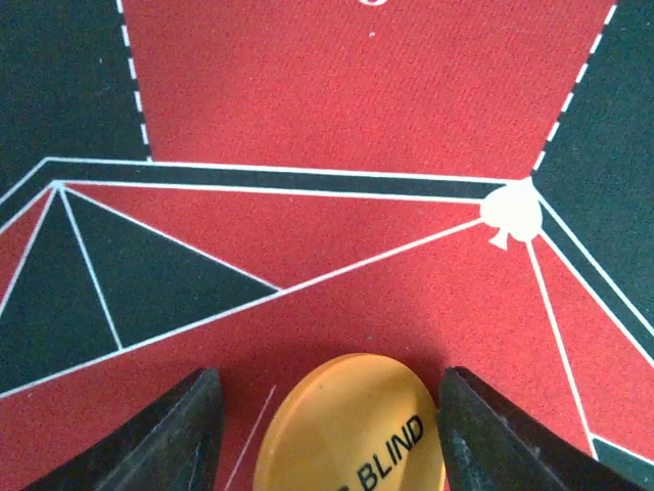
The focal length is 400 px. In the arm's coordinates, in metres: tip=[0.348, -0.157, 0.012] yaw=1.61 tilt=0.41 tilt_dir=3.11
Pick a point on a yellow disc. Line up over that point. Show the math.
Yellow disc: pixel (347, 431)
Spot straight below the gripper: (329, 393)
Offset right in the picture ≈ 0.004 m
Offset up in the picture ≈ -0.005 m
Picture right, in the arm's axes = (cos(yaw), sin(yaw)) = (cos(1.61), sin(1.61)) = (-0.039, 0.999)
Picture up, in the arm's axes = (-sin(yaw), cos(yaw)) = (-0.999, -0.039)
Move = offset right · picture right + offset up · picture up = 0.004 · (-0.039, 0.999) + (-0.005) · (-0.999, -0.039) = (0.005, 0.004) m
New position = tip + move = (0.348, -0.157) + (0.005, 0.004) = (0.353, -0.153) m
Length of the move = √(0.005² + 0.004²) = 0.006 m
Already lined up (within 0.02 m)? 0.006 < 0.02, so yes
